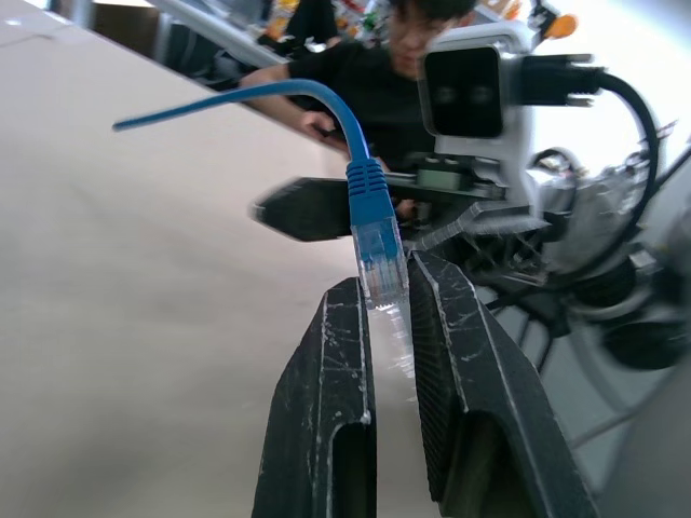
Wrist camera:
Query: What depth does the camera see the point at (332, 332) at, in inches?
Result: Maybe 2.8 inches.
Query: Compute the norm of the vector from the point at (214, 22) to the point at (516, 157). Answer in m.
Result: It comes to 1.283 metres.
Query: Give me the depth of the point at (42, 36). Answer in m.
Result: The camera is 0.449 metres from the point at (42, 36).
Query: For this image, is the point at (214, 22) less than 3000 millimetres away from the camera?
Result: yes
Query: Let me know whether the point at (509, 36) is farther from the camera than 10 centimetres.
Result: yes
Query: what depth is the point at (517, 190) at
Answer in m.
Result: The camera is 0.192 metres from the point at (517, 190).
